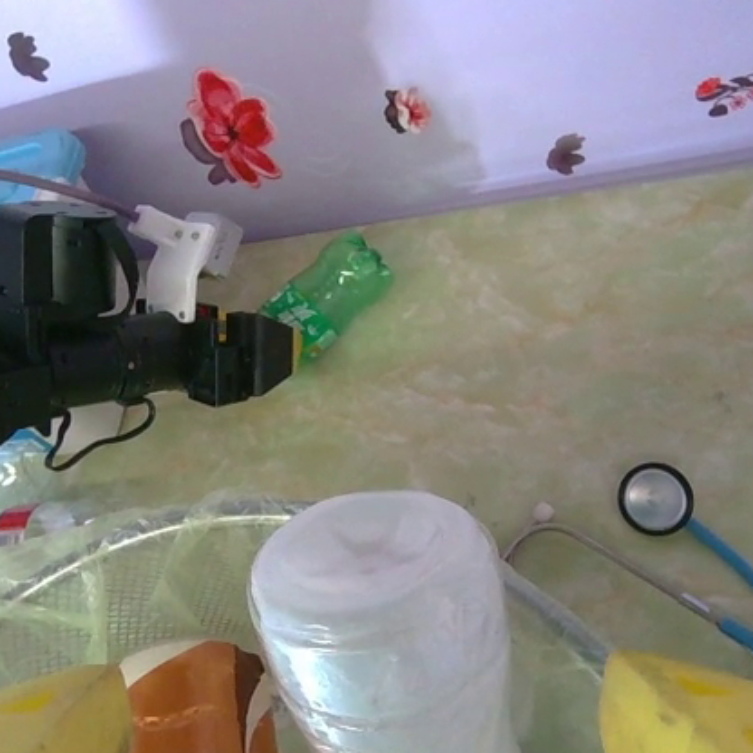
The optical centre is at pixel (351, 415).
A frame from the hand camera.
Input: How far is the brown-labelled bottle from the fingertips along the camera's axes (x right, y down, z forward)? Express x, y, z in m as the signed offset from the fingertips to it.
Output: (-0.052, 0.066, 0.129)
Input: Report the 3D vector pointing from the gripper's fingertips to the stethoscope. Axes: x right, y down, z forward. Units: m.
Output: (0.197, 0.030, 0.341)
